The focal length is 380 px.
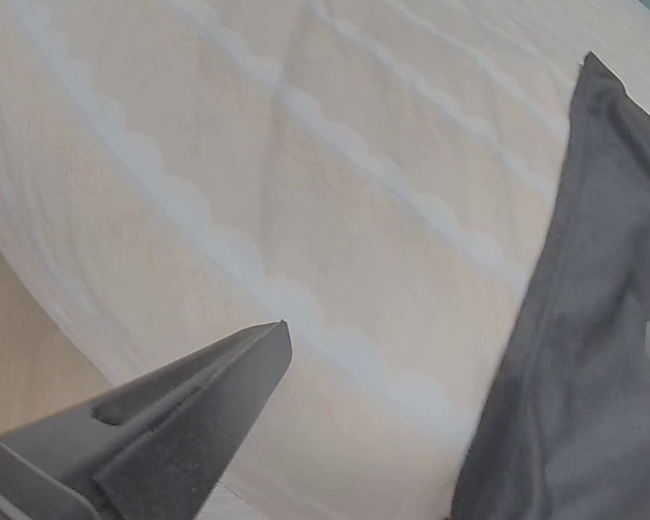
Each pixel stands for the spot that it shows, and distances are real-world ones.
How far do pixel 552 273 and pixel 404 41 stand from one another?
187 mm

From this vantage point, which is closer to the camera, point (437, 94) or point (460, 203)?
point (460, 203)

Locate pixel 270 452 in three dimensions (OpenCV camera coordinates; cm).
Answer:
(-2.2, 7.0, 14.6)

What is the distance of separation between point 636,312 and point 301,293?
0.182 metres

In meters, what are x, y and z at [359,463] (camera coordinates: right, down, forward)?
(0.009, 0.076, 0.145)

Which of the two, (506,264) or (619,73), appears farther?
(619,73)

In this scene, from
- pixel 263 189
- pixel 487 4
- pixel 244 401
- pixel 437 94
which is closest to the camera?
pixel 244 401

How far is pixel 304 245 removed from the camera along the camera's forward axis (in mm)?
164

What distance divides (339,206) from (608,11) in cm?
77.6

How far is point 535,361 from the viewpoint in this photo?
15.7 cm

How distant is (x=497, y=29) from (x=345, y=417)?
0.338 metres

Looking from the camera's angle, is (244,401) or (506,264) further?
(506,264)

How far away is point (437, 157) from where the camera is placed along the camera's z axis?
0.199 m

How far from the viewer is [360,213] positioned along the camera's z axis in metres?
0.175

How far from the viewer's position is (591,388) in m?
0.155

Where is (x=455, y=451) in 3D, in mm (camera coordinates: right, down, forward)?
(45, 77, 144)

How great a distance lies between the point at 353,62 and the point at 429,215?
0.108 meters

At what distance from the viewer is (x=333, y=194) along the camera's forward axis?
0.577ft

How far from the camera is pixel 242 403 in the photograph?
9.6 centimetres

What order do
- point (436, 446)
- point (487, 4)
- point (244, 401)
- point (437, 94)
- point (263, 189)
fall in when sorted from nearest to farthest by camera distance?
point (244, 401), point (436, 446), point (263, 189), point (437, 94), point (487, 4)

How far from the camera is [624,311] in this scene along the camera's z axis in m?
0.176

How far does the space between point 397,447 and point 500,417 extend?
1.65 inches

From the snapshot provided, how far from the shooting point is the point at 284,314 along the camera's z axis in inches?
6.06
